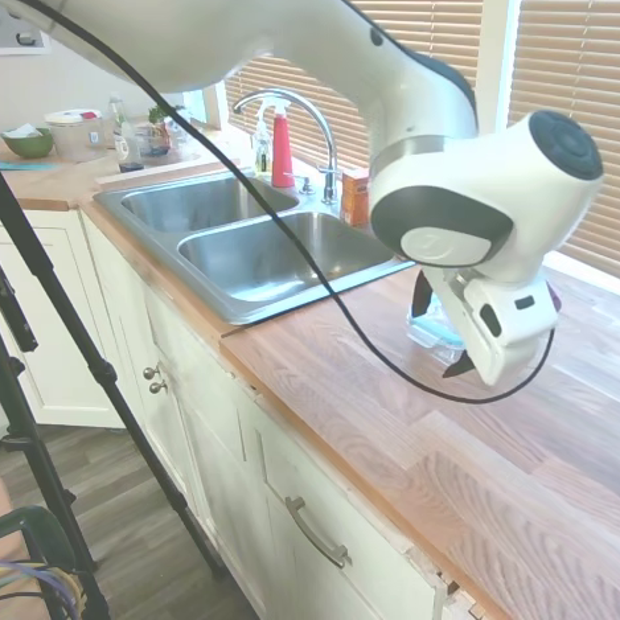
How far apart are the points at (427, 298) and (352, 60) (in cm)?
30.6
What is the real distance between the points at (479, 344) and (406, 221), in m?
0.198
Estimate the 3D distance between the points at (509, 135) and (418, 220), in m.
0.090
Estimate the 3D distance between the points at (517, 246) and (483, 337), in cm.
13.3
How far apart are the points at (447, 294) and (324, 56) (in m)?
0.272
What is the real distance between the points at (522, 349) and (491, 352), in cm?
3.3
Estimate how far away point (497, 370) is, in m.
0.509
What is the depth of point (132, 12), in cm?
24.8
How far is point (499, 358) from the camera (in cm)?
49.7
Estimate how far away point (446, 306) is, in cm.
57.7
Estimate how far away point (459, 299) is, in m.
0.550
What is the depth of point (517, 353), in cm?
49.8
